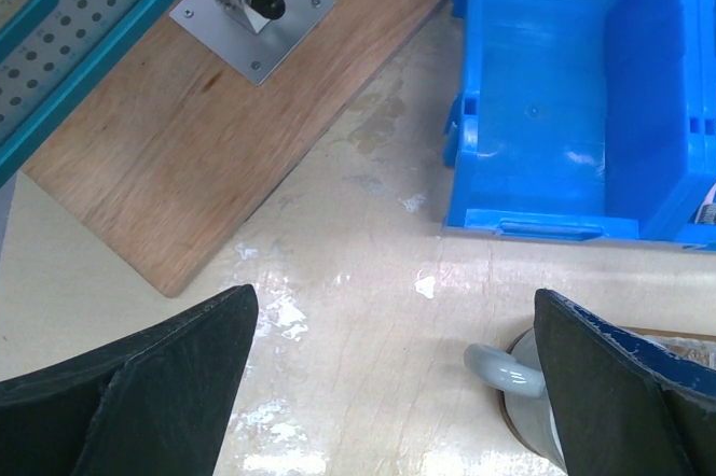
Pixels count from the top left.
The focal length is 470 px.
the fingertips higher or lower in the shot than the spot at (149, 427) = higher
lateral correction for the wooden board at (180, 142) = left
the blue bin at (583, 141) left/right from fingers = 15 cm to the right
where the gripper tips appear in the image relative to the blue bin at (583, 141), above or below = below
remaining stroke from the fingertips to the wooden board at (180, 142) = 21 cm
